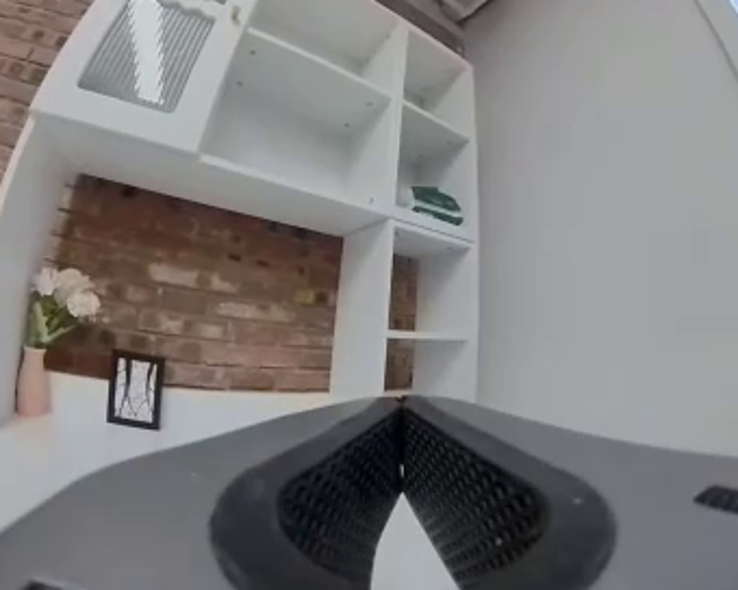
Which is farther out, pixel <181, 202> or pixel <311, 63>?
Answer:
Pixel <181, 202>
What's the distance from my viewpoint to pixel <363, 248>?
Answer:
809 millimetres
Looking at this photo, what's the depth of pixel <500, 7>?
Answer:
1183 millimetres
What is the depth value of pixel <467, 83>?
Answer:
925 millimetres
